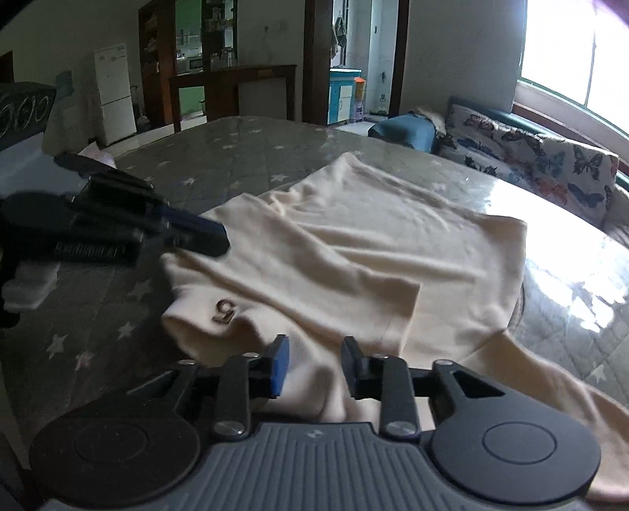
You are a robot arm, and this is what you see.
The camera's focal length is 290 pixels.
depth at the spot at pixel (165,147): 52 centimeters.
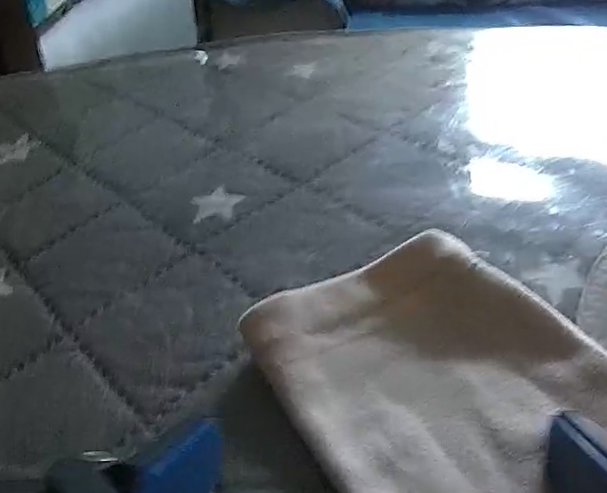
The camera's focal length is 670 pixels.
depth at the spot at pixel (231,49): 42 centimeters.
